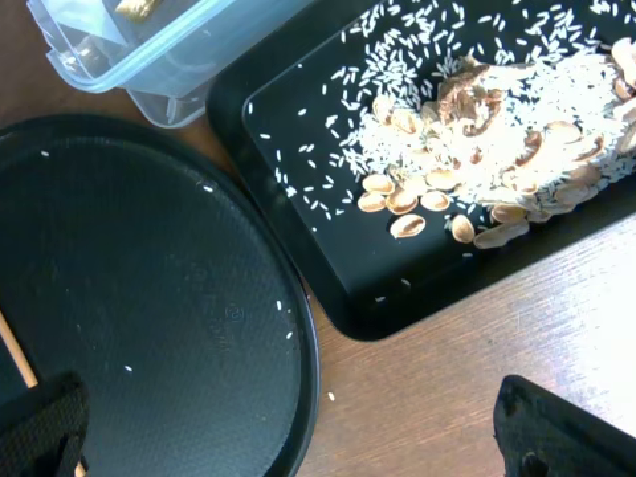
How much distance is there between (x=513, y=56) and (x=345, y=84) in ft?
0.330

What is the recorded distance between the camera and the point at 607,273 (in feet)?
0.912

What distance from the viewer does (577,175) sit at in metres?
0.265

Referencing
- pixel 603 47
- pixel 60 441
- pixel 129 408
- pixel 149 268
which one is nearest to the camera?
pixel 60 441

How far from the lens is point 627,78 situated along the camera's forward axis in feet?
0.833

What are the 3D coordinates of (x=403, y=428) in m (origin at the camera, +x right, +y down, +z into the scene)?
(0.061, 0.138, 0.315)

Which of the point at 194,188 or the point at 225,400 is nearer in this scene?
the point at 194,188

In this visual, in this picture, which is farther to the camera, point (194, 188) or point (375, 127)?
point (194, 188)

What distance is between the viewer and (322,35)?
271 millimetres

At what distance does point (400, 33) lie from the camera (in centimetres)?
26.9

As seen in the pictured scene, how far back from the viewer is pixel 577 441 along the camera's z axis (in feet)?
0.232

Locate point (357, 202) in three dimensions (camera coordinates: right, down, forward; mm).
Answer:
(25, -24, 289)

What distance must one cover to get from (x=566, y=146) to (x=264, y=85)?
0.191 m

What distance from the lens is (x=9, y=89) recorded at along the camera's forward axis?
320 millimetres

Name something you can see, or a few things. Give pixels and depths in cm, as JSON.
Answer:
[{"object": "black rectangular tray", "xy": [306, 119], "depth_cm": 28.6}, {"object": "round tray", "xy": [134, 292], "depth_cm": 32.5}]

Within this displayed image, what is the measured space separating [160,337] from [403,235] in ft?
0.654

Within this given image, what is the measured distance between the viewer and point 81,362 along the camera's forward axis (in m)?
0.344

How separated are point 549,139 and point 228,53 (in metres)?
0.204
